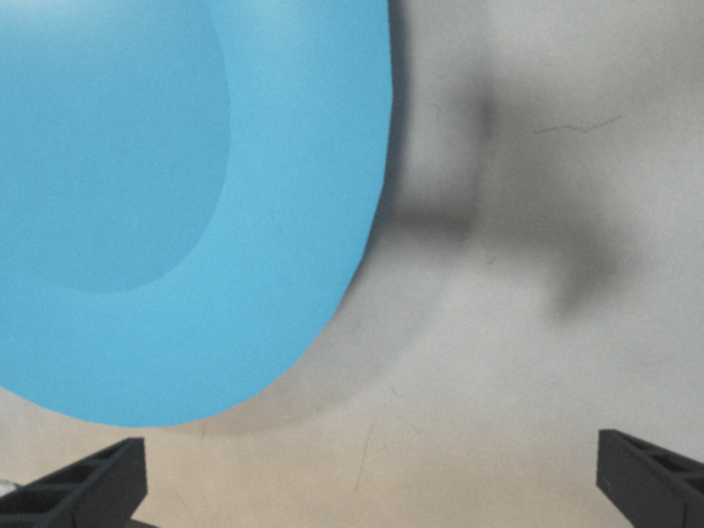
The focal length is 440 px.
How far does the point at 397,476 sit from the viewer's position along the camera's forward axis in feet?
0.545

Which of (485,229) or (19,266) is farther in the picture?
(19,266)

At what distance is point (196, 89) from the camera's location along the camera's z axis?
0.137 m

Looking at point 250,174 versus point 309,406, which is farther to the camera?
point 309,406

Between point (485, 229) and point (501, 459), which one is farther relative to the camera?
point (501, 459)

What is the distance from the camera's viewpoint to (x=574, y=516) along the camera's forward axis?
150 millimetres

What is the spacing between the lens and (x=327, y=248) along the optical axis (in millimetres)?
129

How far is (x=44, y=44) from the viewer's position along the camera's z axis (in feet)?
0.483

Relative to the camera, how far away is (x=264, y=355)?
0.483 ft

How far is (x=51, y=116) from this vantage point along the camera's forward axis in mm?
155

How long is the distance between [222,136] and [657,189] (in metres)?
0.124

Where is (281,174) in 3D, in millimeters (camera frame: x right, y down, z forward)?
(-21, -26, 131)

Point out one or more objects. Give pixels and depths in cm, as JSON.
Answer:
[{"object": "plate", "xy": [180, 195], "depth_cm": 15.0}]

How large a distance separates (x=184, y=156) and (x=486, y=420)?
133 mm

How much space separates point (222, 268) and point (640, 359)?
0.132m

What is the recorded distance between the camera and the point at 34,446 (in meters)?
0.226

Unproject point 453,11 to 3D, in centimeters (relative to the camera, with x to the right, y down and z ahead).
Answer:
(2.6, -6.5, 11.5)

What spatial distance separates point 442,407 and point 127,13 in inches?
6.37
